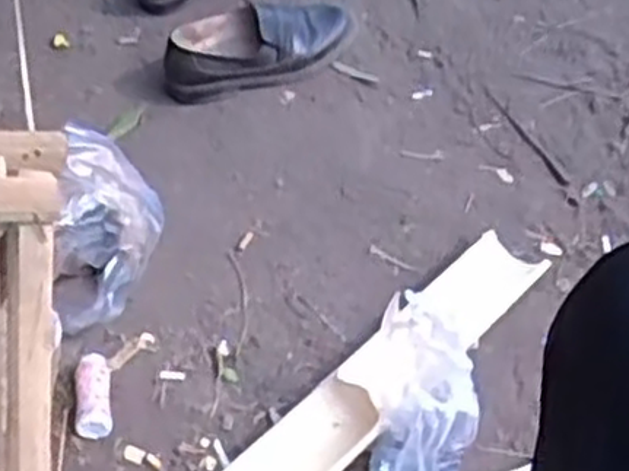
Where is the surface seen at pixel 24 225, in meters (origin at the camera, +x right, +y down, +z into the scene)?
(-0.199, -0.007, 0.678)

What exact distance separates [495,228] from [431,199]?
0.09m

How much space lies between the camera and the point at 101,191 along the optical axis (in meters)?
1.11

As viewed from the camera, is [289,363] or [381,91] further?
[381,91]

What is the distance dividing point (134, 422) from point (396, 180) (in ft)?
1.47

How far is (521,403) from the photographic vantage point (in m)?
1.04

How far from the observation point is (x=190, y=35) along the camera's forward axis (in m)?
1.32

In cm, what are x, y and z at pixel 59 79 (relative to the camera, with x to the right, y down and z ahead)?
(-34.9, -21.4, 136.4)

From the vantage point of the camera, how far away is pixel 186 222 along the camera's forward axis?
3.928 feet

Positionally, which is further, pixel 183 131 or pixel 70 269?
pixel 183 131

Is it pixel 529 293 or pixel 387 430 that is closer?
pixel 387 430

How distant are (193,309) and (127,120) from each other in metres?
0.35

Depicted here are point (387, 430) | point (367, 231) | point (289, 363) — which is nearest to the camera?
point (387, 430)

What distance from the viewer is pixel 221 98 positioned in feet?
4.35

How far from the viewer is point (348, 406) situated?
1.00m

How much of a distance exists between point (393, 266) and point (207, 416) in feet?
0.95

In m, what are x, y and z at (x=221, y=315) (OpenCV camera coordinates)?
(-0.103, 0.089, 1.113)

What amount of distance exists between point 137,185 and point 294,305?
22.7 cm

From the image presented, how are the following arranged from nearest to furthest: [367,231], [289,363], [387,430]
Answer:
[387,430], [289,363], [367,231]

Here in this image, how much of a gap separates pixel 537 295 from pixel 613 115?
1.107ft

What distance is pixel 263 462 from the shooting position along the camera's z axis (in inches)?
38.13

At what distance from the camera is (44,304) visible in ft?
2.24

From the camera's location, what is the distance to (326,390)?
3.328ft
